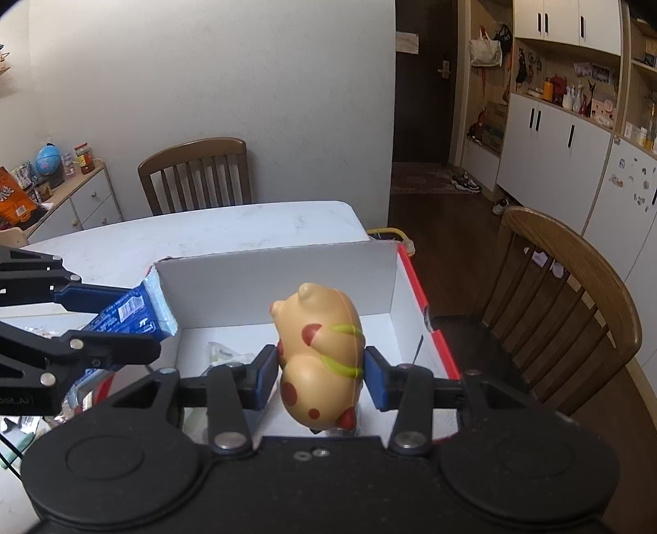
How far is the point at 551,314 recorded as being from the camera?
4.199 ft

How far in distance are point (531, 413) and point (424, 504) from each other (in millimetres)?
40

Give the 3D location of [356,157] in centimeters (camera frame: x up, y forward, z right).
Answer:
(52.4, 121.5, 14.5)

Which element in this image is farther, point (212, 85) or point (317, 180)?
point (317, 180)

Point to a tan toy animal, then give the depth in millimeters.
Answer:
(320, 349), 132 millimeters

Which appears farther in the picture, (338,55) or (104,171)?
(104,171)

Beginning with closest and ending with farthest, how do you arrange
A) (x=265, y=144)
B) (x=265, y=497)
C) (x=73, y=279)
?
(x=265, y=497) → (x=73, y=279) → (x=265, y=144)

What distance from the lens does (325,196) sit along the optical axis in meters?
1.323

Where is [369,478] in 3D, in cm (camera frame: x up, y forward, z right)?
(-3.5, 4.5, 0.8)

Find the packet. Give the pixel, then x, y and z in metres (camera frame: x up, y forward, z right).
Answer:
(132, 314), at (-0.019, 0.150, -0.109)

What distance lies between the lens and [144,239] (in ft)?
1.840

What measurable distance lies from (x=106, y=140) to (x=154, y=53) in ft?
1.447

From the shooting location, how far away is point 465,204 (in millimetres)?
2252

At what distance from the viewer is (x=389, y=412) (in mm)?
282

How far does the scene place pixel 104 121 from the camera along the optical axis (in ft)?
3.069

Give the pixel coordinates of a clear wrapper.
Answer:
(220, 353)

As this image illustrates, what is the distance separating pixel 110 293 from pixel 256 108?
3.660ft

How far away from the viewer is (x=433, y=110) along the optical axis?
8.156 ft

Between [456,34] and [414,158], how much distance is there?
1414mm

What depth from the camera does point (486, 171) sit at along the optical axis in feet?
7.447
